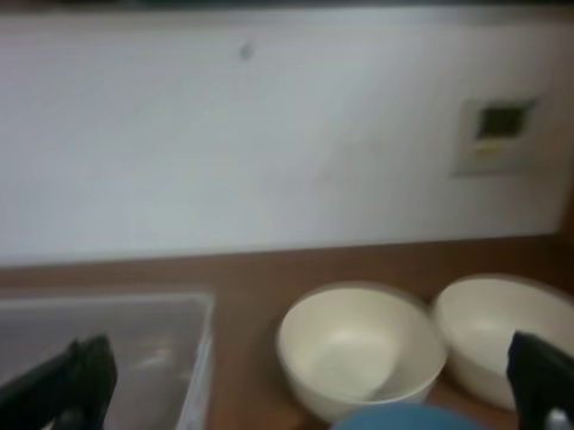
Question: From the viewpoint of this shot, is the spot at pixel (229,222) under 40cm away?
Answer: no

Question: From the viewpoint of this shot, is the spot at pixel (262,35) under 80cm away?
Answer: yes

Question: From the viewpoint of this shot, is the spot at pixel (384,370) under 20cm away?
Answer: no

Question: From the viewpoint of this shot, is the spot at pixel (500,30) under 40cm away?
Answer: no

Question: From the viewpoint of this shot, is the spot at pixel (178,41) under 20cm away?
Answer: no

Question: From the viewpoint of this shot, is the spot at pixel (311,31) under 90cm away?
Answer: yes

